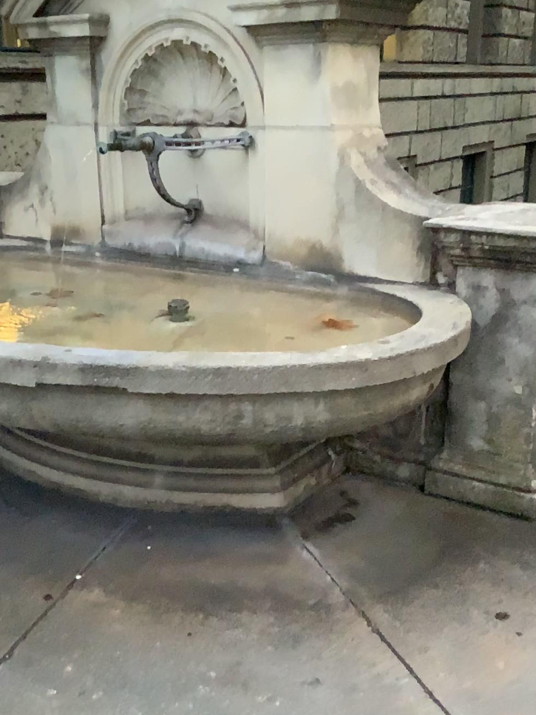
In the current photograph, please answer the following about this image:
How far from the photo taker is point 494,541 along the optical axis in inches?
120

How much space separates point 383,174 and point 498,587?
5.20 ft

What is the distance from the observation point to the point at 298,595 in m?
2.71

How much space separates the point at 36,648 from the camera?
2.42m

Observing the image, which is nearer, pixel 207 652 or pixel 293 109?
pixel 207 652

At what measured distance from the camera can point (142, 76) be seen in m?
3.87

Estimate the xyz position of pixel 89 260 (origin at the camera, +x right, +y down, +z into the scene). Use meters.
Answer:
(-0.86, -0.47, 4.18)

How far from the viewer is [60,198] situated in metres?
4.19

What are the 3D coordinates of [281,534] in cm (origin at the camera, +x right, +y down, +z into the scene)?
(5, 63, 306)

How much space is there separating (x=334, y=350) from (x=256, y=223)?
127 centimetres

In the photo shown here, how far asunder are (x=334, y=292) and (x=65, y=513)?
1.36 meters

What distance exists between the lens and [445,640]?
2479 mm

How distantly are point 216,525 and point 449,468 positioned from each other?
0.92 metres

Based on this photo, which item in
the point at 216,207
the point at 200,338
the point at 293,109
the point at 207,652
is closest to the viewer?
the point at 207,652

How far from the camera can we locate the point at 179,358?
8.17 ft

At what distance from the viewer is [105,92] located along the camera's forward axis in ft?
12.8

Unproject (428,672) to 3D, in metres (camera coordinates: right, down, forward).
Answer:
(0.44, 0.86, 2.34)

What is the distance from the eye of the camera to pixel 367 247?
3.36m

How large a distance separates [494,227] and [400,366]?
700 millimetres

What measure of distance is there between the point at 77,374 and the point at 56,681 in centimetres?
85

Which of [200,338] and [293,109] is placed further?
[293,109]

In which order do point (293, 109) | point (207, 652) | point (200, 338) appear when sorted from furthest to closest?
point (293, 109)
point (200, 338)
point (207, 652)
